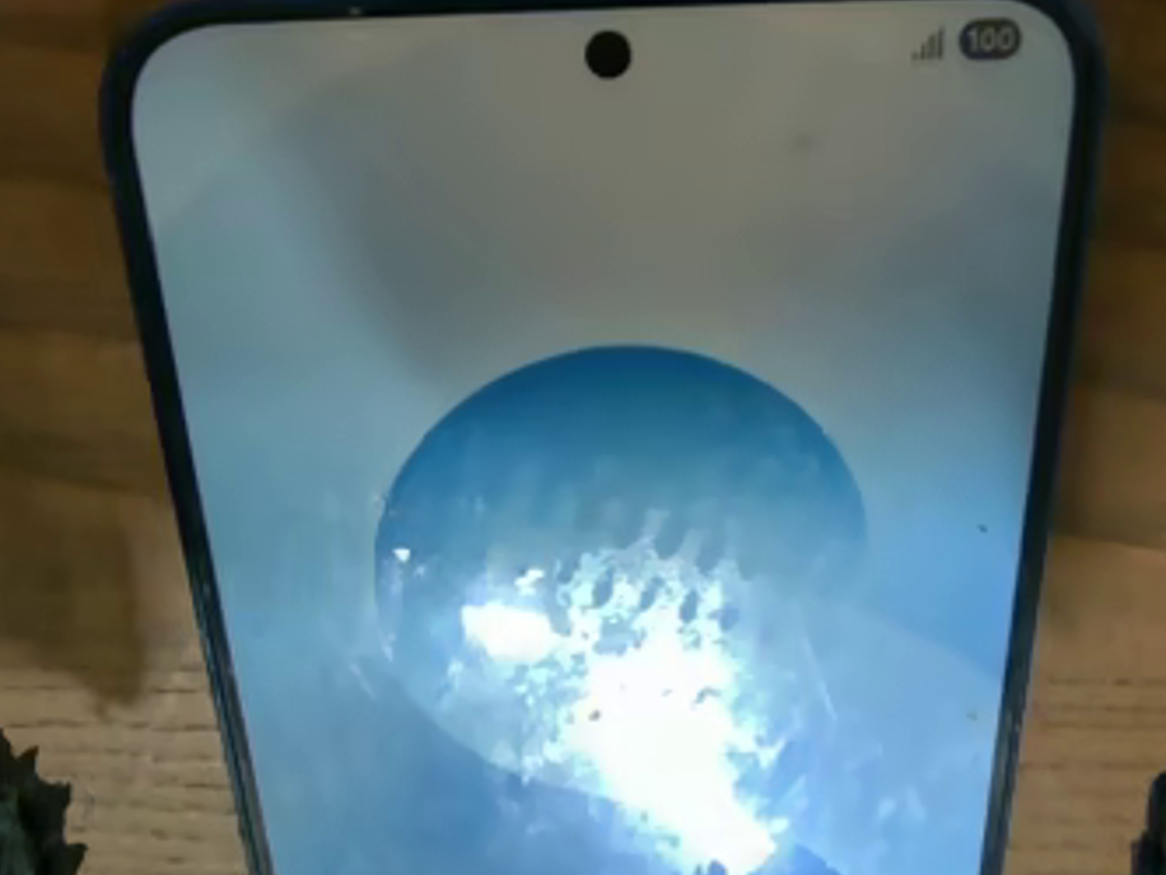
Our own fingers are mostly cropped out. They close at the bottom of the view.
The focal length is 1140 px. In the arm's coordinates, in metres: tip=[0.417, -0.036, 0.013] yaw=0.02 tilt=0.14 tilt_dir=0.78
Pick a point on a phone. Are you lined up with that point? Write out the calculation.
Phone: pixel (604, 246)
Going straight down, the gripper lands at: (582, 757)
Gap right in the picture ≈ 0.002 m
Gap up in the picture ≈ 0.048 m
Picture right, in the arm's axes = (cos(yaw), sin(yaw)) = (cos(0.02), sin(0.02)) = (1.000, 0.020)
Picture up, in the arm's axes = (-sin(yaw), cos(yaw)) = (-0.020, 1.000)
Move = gap right × picture right + gap up × picture up = 0.002 × (1.000, 0.020) + 0.048 × (-0.020, 1.000) = (0.001, 0.048) m
Target = tip + move = (0.417, -0.036) + (0.001, 0.048) = (0.418, 0.012) m
Distance to move = √(0.001² + 0.048²) = 0.048 m
Lined up (within 0.02 m)? 0.048 ≥ 0.02, so no
